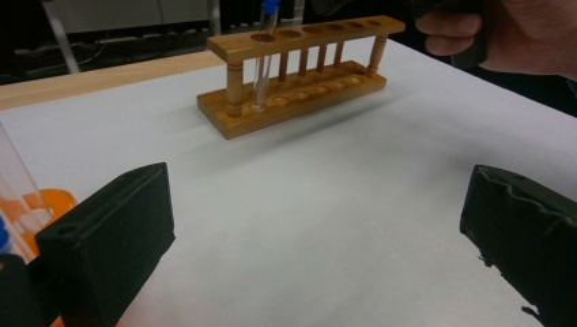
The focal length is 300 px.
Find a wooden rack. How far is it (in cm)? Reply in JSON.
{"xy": [306, 90], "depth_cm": 34.5}
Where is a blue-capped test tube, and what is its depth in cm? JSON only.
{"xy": [270, 14], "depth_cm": 25.0}
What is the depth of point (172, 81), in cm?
35.9
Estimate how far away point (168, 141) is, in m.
0.28
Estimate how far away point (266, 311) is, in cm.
17.2
